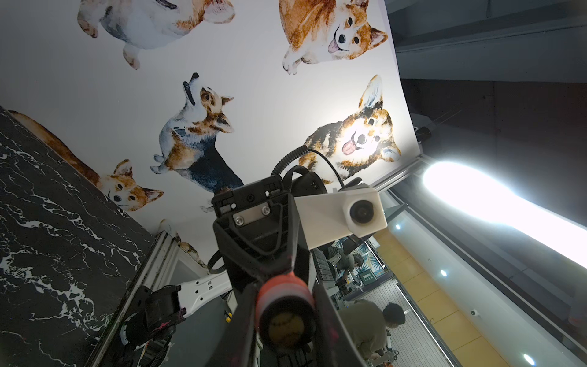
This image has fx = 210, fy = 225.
How far do you reckon pixel (512, 129) is from pixel (373, 68)?
a. 379.8 cm
b. 143.8 cm
c. 233.7 cm
-> c.
Can you estimate how far pixel (301, 112) is from pixel (58, 195)?
a. 29.5 cm
b. 63.0 cm
c. 287.8 cm
d. 134.7 cm
-> b.
Of pixel (58, 195) and pixel (177, 341), which one is farther from the camera?
a. pixel (58, 195)
b. pixel (177, 341)
-> b.
Tell me the distance from the camera to pixel (373, 68).
a. 59.4 cm
b. 33.2 cm
-> a.
Camera distance of pixel (103, 237)?
a. 82.2 cm
b. 51.8 cm
-> b.
Kindly provide the distance between pixel (103, 237) and pixel (177, 341).
a. 14.9 cm
b. 32.0 cm
c. 6.9 cm
d. 68.7 cm
-> b.
Pixel (301, 112) vs pixel (229, 19), which is nearer the lens?
a. pixel (229, 19)
b. pixel (301, 112)
-> a.
distance from camera to pixel (512, 129)?
a. 113.8 cm
b. 195.3 cm
c. 335.1 cm
d. 66.3 cm
-> b.
